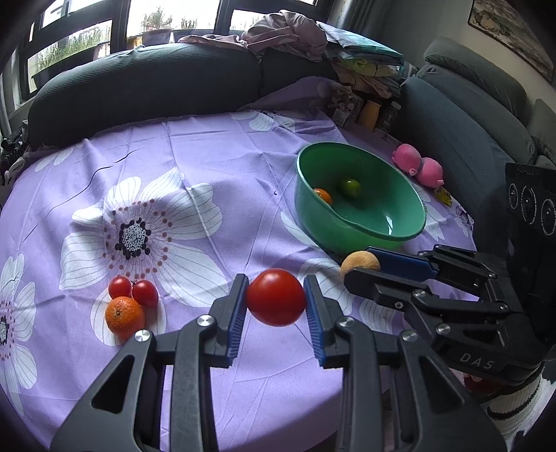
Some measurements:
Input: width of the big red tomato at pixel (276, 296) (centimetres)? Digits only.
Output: 3.1
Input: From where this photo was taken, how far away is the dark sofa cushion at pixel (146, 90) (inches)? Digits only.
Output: 15.2
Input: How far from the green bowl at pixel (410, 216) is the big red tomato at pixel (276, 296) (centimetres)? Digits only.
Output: 28.1
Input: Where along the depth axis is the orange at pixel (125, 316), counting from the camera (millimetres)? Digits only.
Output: 143
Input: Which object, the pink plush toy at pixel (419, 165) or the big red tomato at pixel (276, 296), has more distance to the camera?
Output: pink plush toy
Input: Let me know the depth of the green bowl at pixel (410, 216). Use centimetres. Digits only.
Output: 28.6
